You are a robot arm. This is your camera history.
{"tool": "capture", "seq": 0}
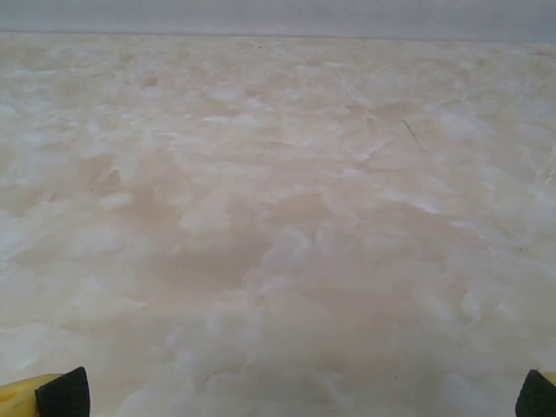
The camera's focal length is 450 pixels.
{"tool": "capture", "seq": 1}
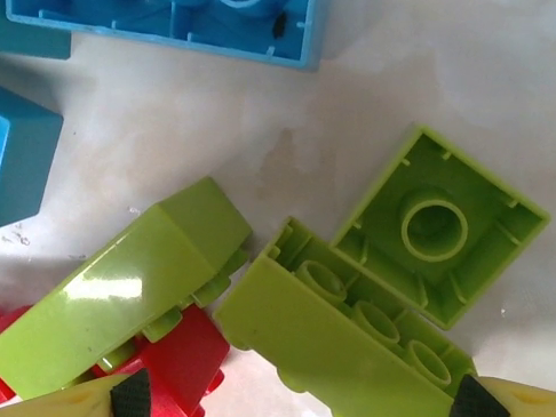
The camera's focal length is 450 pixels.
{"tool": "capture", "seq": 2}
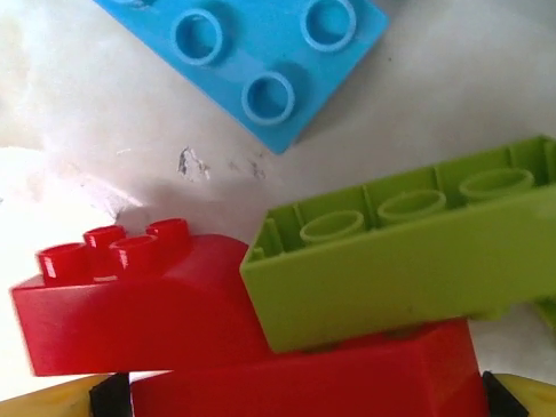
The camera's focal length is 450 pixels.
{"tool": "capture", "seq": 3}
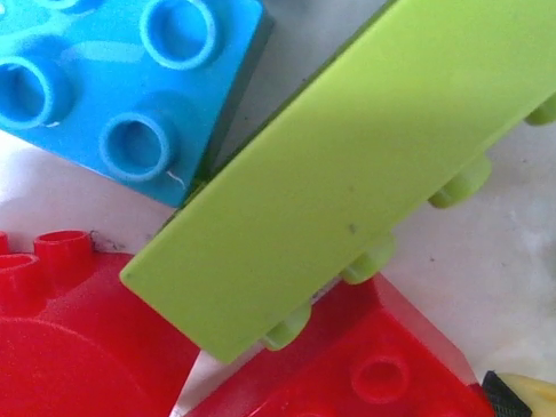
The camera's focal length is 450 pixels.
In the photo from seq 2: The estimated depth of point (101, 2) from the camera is 88 millimetres.
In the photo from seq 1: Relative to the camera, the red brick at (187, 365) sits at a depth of 116 millimetres.
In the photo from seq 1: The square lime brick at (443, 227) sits 101 millimetres from the camera.
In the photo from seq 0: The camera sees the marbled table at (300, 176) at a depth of 272 millimetres.
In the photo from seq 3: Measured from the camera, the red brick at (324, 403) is 75 millimetres away.
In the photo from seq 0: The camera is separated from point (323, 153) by 288 millimetres.
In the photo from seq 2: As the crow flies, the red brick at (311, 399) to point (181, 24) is 72 millimetres.
